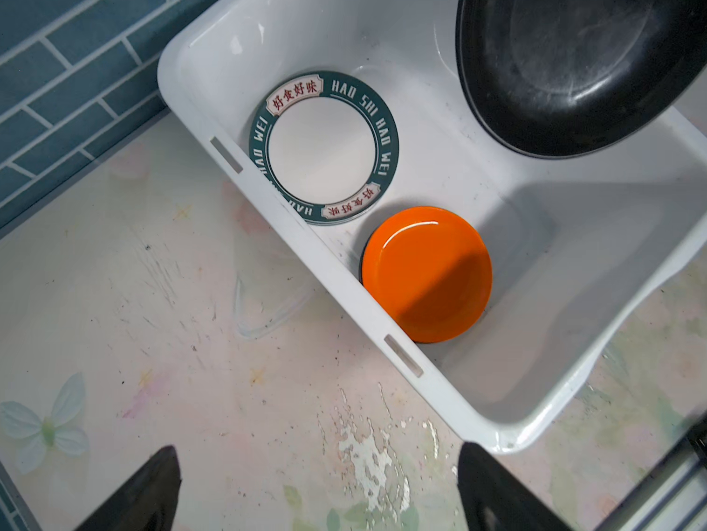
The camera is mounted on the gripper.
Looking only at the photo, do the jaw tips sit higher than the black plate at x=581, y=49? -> No.
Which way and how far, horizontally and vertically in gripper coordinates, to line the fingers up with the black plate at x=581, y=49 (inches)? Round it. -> 6 inches to the right; 5 inches up.
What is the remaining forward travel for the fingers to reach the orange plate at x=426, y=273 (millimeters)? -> 281 millimeters.
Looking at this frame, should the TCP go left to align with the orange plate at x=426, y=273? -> No.
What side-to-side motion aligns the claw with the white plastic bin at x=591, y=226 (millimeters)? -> 312 millimeters to the right.
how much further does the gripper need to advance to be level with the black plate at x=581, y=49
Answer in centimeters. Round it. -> 15 centimeters.
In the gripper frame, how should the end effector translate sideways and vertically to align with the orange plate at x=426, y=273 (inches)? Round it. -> 5 inches to the right; 3 inches down.
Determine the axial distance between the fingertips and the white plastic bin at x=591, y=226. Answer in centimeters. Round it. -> 27 centimeters.
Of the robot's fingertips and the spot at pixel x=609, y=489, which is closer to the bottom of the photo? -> The spot at pixel x=609, y=489.
